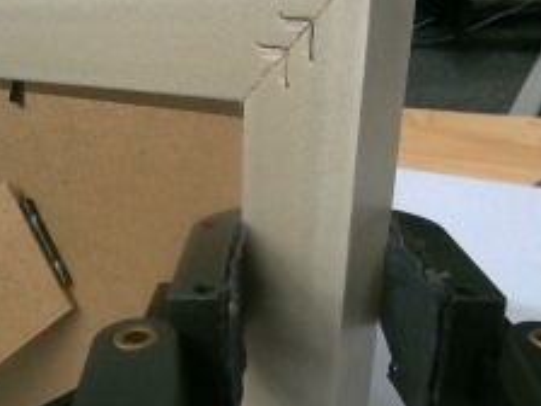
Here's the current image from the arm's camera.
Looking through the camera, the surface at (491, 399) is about 2.8 inches away.
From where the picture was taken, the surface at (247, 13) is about 3.5 inches away.
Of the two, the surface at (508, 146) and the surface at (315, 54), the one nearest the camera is the surface at (315, 54).
